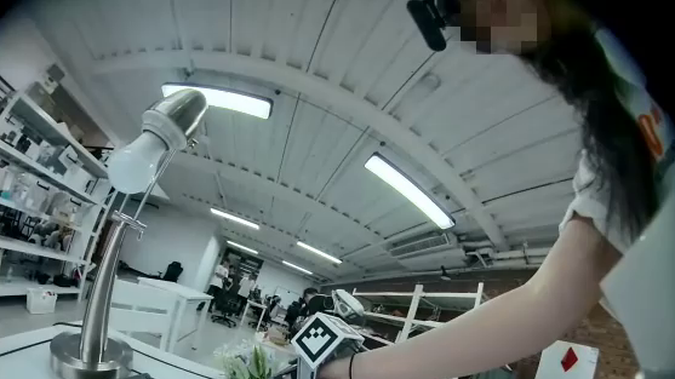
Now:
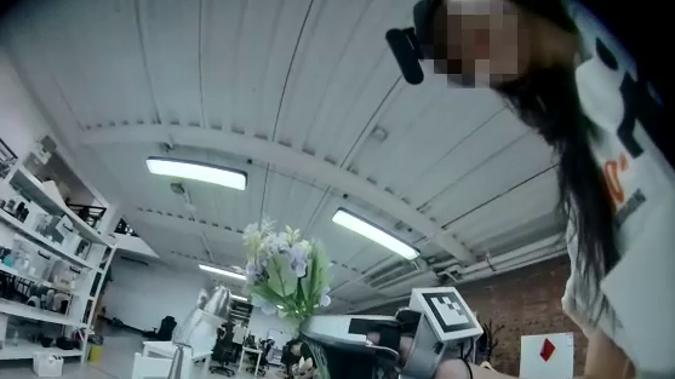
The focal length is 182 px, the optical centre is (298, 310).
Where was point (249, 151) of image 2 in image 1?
[278, 79]
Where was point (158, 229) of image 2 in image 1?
[170, 167]
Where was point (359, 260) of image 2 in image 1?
[385, 223]
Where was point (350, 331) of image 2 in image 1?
moved
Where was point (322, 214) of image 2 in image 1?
[355, 159]
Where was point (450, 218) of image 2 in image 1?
[492, 194]
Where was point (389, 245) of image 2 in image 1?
[424, 208]
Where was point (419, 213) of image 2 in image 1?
[462, 180]
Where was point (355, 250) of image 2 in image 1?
[384, 208]
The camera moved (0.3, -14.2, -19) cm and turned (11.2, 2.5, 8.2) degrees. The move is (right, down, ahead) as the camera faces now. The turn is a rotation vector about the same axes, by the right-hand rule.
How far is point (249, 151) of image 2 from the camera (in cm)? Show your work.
Match in image 1: (278, 79)
Lens distortion: too large to triangulate
Depth ≈ 138.9 cm
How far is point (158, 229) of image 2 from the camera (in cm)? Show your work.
Match in image 1: (170, 167)
Lens distortion: too large to triangulate
Depth ≈ 333.5 cm
